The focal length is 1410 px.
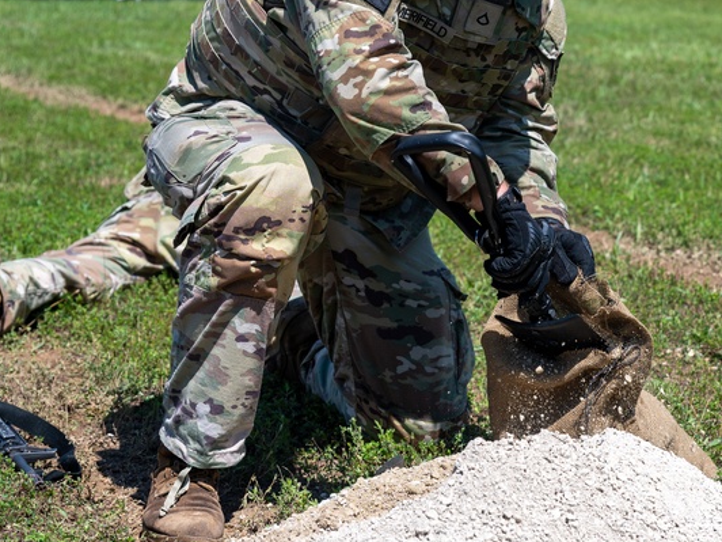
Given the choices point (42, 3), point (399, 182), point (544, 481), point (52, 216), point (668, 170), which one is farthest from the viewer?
point (42, 3)

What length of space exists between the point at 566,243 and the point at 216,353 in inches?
34.9

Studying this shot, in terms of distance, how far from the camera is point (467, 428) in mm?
4122

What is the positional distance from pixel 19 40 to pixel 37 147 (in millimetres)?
5841

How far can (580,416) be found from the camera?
136 inches

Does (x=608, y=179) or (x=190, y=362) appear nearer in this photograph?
(x=190, y=362)

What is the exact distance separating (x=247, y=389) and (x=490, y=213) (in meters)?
0.75

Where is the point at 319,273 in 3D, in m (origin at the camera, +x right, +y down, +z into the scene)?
(-0.12, 0.01, 4.17)

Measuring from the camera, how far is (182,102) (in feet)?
12.7

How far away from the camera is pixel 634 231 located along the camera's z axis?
6268 millimetres

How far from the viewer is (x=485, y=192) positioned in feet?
10.5

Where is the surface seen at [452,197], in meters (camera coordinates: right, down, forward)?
(0.21, -0.17, 3.27)

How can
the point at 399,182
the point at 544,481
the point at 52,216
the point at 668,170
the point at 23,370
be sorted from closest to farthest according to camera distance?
the point at 544,481
the point at 399,182
the point at 23,370
the point at 52,216
the point at 668,170

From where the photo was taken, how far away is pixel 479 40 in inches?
144

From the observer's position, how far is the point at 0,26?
588 inches

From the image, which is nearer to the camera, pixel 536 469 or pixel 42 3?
pixel 536 469

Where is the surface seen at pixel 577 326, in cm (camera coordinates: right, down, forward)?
(53, 14, 346)

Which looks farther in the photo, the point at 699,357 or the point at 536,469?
the point at 699,357

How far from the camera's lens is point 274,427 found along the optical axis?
4186mm

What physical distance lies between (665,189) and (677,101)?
3273 millimetres

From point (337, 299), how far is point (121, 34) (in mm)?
10312

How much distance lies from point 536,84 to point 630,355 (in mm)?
880

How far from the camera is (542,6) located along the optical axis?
12.2ft
